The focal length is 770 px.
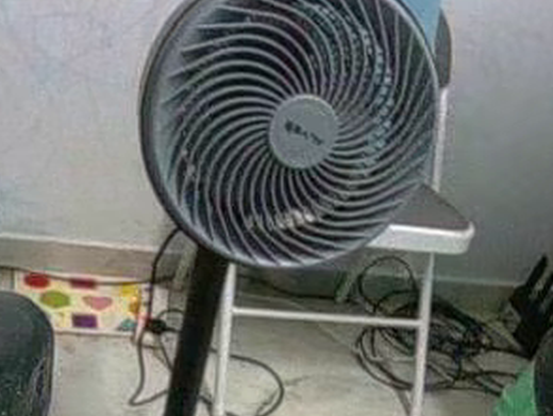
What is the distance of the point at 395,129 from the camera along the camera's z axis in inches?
26.05

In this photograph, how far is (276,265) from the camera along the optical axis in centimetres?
66.3

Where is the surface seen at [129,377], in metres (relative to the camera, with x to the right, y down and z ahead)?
(-0.242, 0.279, 1.234)

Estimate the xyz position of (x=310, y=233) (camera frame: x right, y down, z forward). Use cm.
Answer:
(2.9, 2.4, 66.3)

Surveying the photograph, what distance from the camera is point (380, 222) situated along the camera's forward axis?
2.209 ft

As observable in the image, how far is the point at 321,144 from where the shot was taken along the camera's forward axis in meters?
0.64

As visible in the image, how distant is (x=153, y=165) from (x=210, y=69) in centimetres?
8.7

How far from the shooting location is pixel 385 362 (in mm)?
1464

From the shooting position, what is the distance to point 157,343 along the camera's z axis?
1327 mm

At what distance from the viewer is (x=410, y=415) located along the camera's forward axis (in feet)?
4.42

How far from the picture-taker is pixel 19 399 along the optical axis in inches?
3.17

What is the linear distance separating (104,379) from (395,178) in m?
0.73

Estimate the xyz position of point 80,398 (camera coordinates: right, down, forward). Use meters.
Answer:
(-0.307, 0.298, 1.168)

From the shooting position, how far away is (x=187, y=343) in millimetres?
810

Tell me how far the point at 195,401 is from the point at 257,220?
0.29 metres
